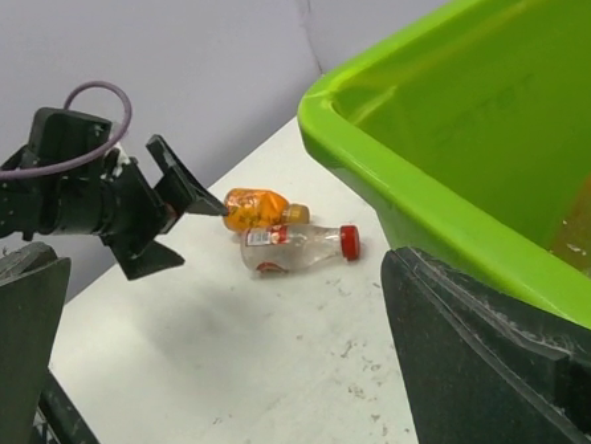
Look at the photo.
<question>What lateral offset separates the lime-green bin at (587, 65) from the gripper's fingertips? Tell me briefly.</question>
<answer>Should be 21.6 cm right.</answer>
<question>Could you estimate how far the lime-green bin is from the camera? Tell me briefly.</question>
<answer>About 34.2 cm from the camera.</answer>
